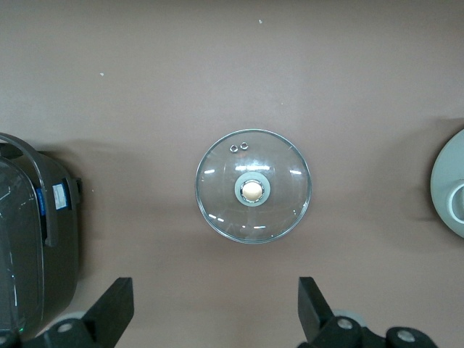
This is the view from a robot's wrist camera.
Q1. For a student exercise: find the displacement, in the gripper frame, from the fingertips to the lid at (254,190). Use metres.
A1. right: 0.049 m, up: 0.001 m, forward: 0.397 m

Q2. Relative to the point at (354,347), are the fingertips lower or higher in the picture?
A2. higher

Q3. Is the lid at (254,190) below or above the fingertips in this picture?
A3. above

